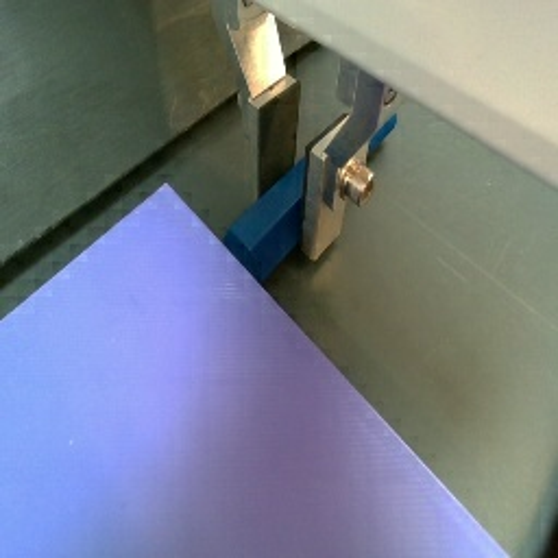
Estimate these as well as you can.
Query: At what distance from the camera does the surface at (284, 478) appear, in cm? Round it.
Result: 6
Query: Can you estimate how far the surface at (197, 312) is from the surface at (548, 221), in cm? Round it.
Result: 17
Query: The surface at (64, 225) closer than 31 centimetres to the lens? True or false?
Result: true
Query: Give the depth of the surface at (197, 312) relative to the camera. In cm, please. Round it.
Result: 7
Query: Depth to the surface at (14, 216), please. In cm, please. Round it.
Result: 14
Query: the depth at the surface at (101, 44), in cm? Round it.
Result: 15
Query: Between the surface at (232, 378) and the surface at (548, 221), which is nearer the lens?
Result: surface at (232, 378)
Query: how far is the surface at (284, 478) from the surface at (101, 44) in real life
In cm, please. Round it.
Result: 16
